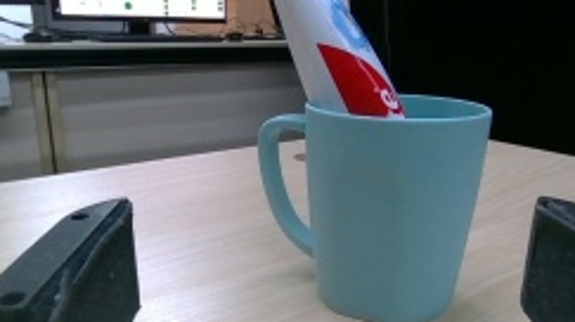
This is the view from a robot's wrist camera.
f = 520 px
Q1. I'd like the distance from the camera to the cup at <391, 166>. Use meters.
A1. 0.225

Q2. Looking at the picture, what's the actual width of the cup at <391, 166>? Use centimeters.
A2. 10.5

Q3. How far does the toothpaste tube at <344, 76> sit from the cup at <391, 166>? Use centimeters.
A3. 5.0

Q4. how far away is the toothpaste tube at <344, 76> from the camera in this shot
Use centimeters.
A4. 24.1

